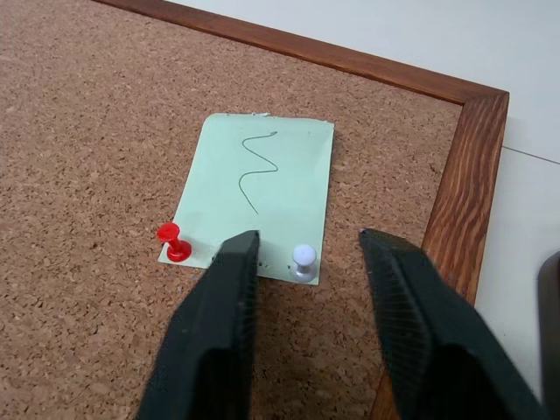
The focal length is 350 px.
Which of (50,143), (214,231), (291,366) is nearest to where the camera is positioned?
(291,366)

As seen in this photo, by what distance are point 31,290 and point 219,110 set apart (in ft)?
0.317

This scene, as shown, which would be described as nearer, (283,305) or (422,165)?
(283,305)

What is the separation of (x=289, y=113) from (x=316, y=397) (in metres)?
0.111

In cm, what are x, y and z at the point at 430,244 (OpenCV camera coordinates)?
(5.0, 1.1, 11.0)

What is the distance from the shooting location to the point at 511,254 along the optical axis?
11.9cm

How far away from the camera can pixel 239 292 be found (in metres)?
0.068

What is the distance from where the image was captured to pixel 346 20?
0.215 meters

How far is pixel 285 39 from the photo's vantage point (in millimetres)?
184

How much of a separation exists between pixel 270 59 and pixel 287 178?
8.3 cm

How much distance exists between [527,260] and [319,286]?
7.5 centimetres

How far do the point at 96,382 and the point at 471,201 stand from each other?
128mm

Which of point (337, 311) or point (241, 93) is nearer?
point (337, 311)

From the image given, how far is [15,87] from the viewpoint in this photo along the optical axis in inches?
6.27

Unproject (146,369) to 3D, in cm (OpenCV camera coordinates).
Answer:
(-3.4, 4.2, 8.9)

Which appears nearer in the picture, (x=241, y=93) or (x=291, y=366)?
(x=291, y=366)

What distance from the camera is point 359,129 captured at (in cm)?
14.5

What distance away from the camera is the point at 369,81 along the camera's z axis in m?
0.166

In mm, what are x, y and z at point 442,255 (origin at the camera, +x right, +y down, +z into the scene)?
(52, 14, 107)

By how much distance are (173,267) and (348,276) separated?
5.4 centimetres

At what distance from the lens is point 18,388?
0.086 metres

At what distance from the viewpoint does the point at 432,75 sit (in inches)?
6.56

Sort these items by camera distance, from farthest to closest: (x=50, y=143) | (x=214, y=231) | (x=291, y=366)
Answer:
(x=50, y=143) > (x=214, y=231) > (x=291, y=366)
